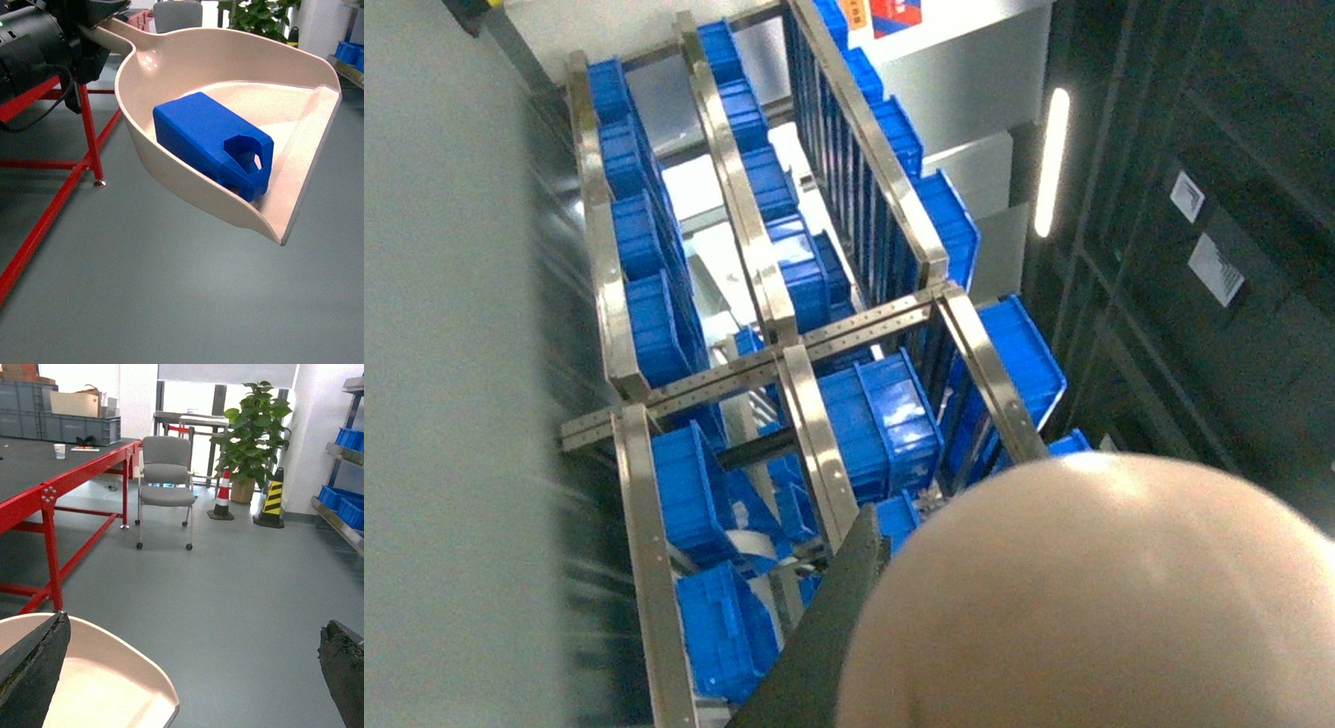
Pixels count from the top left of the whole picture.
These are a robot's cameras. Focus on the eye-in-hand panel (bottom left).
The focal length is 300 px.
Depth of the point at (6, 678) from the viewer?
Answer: About 65 mm.
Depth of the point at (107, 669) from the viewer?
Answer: About 288 mm.
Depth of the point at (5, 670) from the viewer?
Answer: About 67 mm.
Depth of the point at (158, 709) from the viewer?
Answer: About 263 mm.
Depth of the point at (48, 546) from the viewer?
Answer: About 1543 mm.
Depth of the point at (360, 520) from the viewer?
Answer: About 2480 mm.
